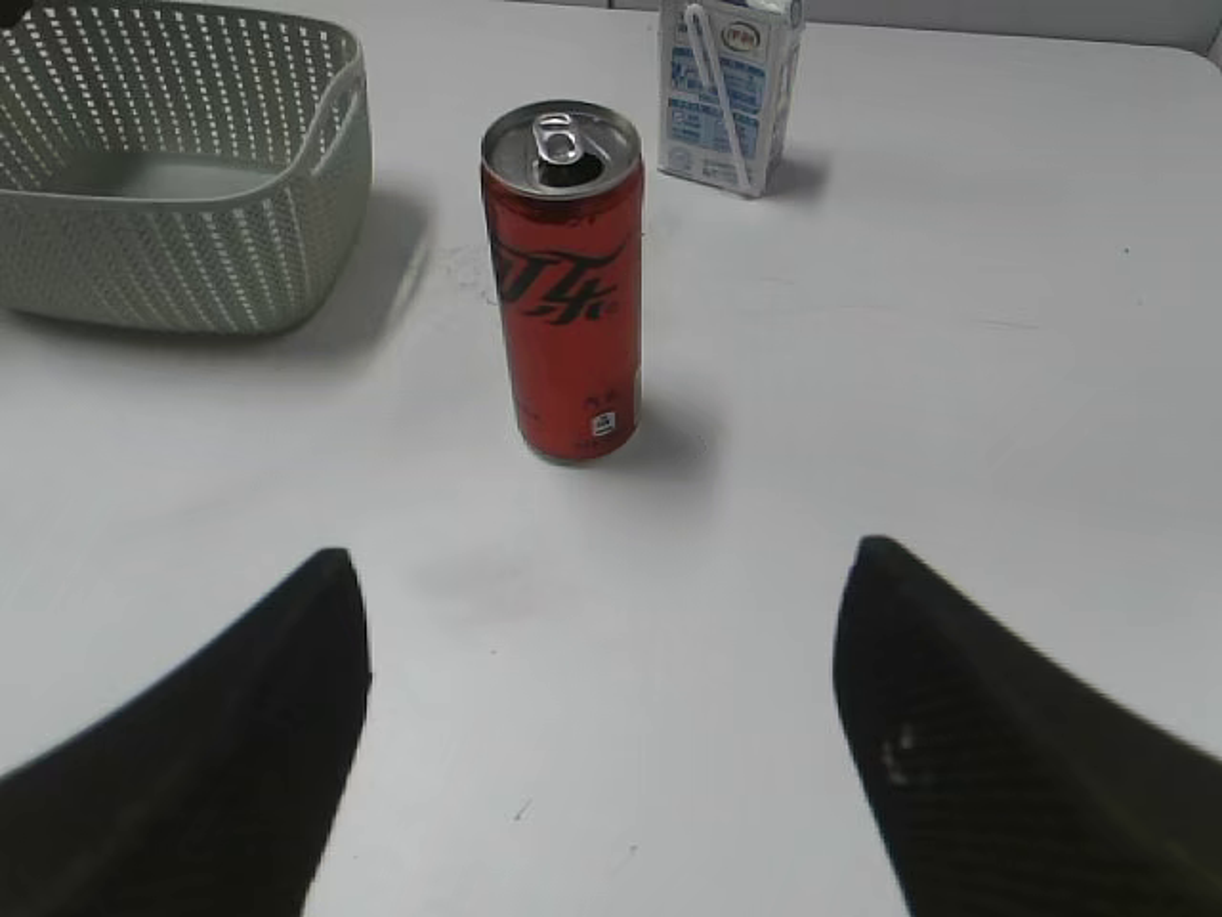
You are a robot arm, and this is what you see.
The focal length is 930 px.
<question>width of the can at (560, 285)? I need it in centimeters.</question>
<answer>5.6 cm</answer>
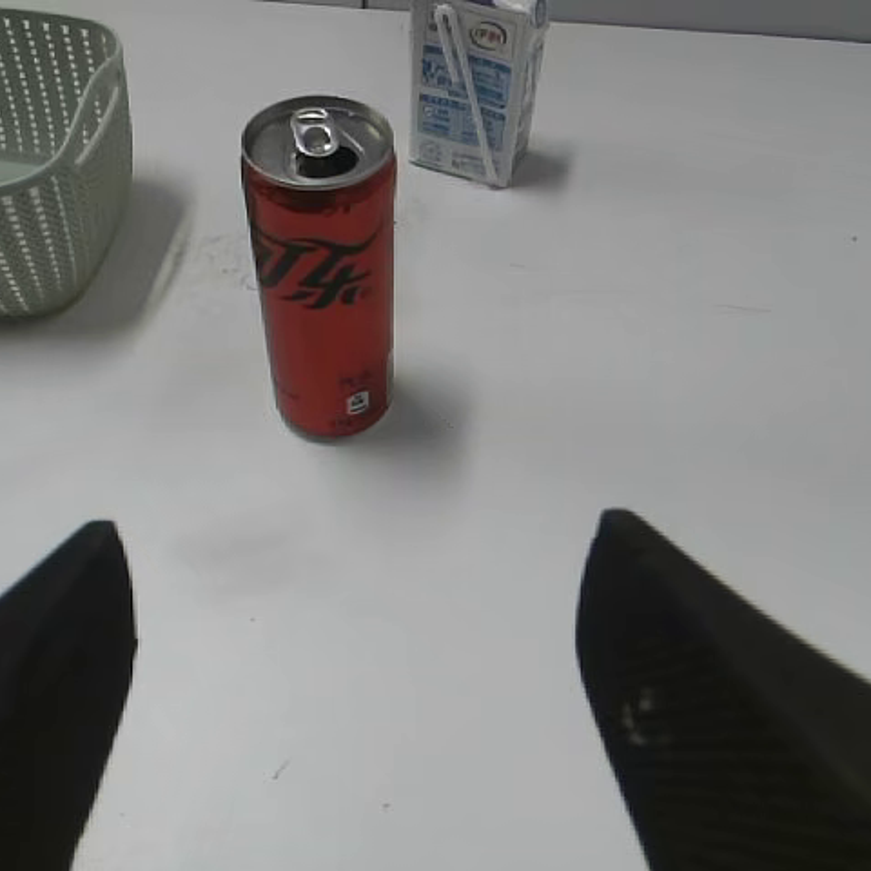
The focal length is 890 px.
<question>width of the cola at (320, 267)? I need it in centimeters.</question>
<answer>5.7 cm</answer>
